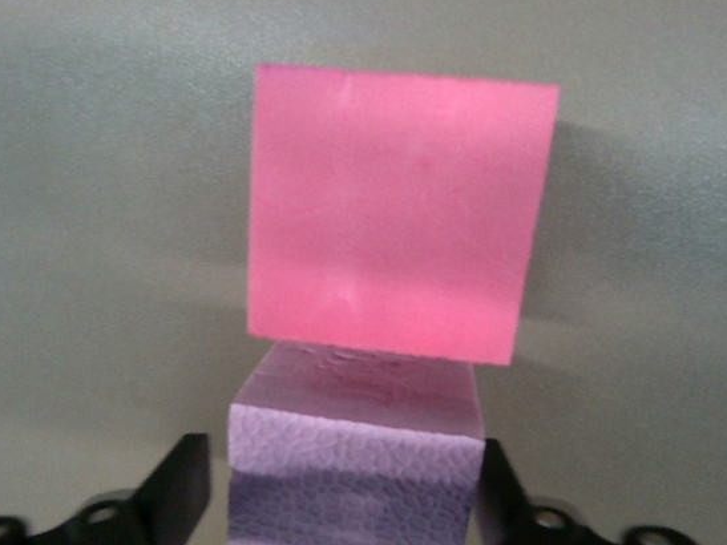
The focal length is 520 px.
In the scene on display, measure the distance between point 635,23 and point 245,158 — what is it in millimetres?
124

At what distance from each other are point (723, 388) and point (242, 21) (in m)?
0.196

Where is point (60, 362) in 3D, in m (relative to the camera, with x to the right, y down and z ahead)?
(-0.116, 0.034, 0.198)

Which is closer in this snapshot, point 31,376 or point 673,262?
point 673,262

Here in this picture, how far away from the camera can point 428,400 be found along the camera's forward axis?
0.424 ft

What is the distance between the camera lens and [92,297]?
0.189 meters

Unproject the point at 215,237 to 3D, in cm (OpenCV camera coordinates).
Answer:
(-5.0, -1.2, 17.7)

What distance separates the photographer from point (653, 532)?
3.94 inches

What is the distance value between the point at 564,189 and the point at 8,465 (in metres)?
0.241

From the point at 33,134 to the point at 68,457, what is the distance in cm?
12.7

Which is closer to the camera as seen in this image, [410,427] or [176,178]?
[410,427]

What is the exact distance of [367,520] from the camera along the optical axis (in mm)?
124

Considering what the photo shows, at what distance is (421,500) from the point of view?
12.1 centimetres

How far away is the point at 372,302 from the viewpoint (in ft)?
0.372

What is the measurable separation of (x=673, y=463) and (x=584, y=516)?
37 millimetres

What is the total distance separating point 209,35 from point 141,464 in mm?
162

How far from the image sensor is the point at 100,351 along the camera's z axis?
19.5 centimetres

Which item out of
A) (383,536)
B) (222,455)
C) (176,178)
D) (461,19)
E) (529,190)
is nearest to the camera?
(529,190)

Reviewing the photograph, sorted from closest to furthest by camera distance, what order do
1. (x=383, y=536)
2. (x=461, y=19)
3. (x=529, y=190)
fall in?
(x=529, y=190), (x=383, y=536), (x=461, y=19)

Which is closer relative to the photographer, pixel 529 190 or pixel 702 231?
pixel 529 190

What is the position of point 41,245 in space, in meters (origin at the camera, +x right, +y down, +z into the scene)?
(-0.116, -0.010, 0.186)

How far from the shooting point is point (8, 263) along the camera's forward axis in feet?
0.623

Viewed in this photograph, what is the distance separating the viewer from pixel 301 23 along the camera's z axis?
0.156m
